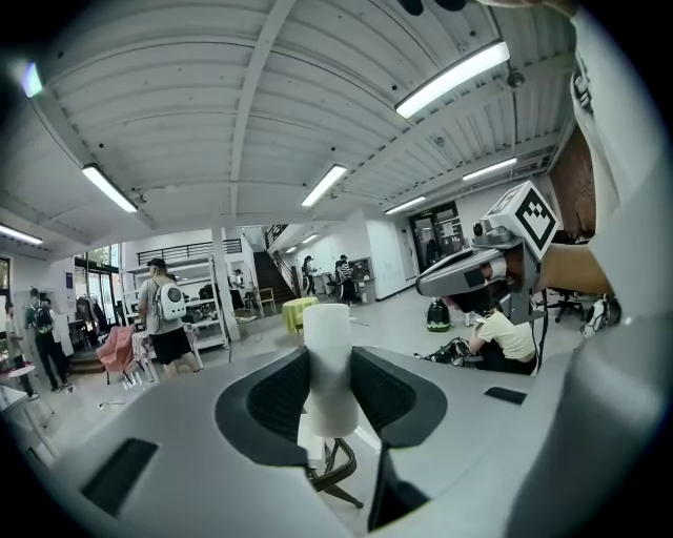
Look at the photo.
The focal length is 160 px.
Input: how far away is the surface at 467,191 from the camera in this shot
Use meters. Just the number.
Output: 3.530
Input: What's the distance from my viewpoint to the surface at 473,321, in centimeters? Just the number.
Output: 178.5
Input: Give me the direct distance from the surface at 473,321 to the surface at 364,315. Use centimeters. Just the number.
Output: 209.4
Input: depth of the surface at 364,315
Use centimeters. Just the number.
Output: 336.1
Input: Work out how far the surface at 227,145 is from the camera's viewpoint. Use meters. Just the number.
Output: 1.375
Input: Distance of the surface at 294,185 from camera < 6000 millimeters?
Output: Yes.
